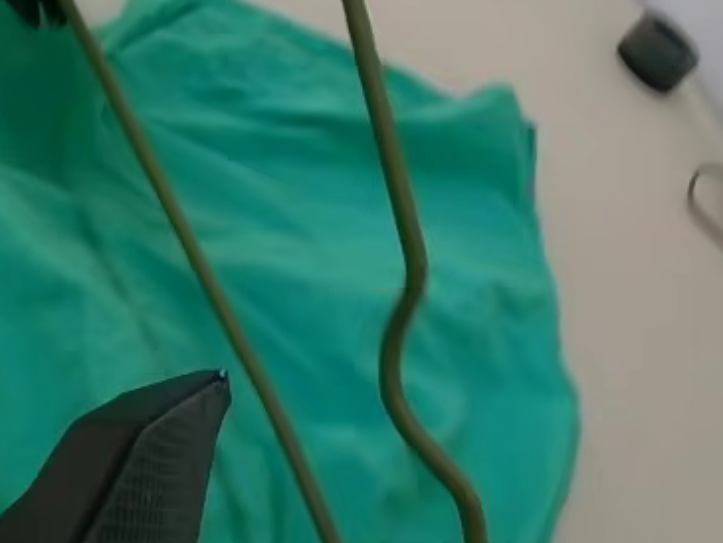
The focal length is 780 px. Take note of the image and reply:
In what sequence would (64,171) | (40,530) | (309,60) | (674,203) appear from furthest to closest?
(674,203) > (309,60) > (64,171) > (40,530)

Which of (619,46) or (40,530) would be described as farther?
(619,46)

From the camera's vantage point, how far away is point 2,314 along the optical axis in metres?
0.23

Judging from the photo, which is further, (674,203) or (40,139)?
(674,203)

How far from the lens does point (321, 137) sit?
1.239ft

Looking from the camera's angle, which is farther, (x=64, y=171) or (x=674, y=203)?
(x=674, y=203)

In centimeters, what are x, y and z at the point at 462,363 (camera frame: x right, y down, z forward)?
(4.2, 3.8, 32.0)

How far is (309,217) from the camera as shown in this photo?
0.34 m

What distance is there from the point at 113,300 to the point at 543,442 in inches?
7.21

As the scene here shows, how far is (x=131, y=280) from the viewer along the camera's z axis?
10.60 inches

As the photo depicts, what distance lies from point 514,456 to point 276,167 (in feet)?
0.53

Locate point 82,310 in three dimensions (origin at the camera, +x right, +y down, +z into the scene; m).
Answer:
(-0.086, 0.012, 0.248)

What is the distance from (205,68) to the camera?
0.36 m

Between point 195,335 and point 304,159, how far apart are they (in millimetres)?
129

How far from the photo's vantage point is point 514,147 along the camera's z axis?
431 millimetres

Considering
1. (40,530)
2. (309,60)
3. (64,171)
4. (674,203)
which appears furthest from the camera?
(674,203)

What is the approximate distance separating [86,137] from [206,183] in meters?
0.05

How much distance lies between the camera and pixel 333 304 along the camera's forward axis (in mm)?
298

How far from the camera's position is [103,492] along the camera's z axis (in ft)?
0.22

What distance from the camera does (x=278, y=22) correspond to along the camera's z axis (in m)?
0.42

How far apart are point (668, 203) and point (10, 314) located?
477 mm

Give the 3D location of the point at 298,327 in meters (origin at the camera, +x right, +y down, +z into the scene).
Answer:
(-0.023, 0.021, 0.285)

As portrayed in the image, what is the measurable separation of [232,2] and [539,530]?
29.2cm
